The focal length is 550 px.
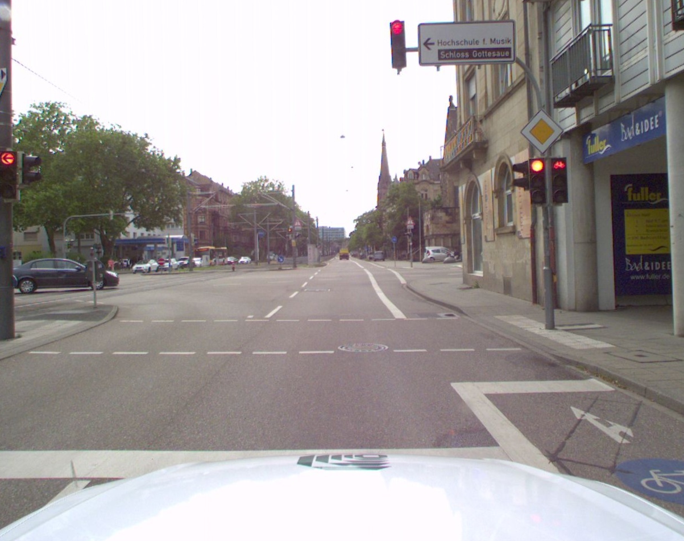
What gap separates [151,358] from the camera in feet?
25.3

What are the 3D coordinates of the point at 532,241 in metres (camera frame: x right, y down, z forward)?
(4.61, -0.72, 13.49)

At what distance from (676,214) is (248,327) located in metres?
7.72

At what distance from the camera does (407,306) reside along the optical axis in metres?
15.3

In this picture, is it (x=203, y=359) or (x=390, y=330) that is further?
(x=390, y=330)

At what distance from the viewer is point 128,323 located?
1171cm

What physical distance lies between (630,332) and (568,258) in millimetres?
3401

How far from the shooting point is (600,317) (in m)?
11.0

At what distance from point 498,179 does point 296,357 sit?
11062 millimetres

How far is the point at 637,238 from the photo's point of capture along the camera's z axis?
1230 centimetres

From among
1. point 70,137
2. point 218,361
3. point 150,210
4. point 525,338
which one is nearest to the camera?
point 218,361

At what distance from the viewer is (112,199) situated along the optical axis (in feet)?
228

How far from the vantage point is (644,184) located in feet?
40.2

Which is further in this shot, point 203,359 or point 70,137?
point 70,137

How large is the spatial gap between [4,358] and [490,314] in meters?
9.26

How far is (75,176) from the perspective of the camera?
230ft

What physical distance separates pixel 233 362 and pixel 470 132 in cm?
1300

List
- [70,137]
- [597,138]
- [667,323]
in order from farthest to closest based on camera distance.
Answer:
1. [70,137]
2. [597,138]
3. [667,323]

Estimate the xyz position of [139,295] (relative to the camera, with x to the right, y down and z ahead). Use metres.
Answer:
(-7.34, 0.89, 19.82)

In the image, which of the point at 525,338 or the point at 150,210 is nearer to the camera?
the point at 525,338

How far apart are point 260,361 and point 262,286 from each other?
1772 centimetres

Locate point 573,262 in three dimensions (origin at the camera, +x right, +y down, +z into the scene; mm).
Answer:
(5102, -173, 12322)

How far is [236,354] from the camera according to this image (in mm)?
8075
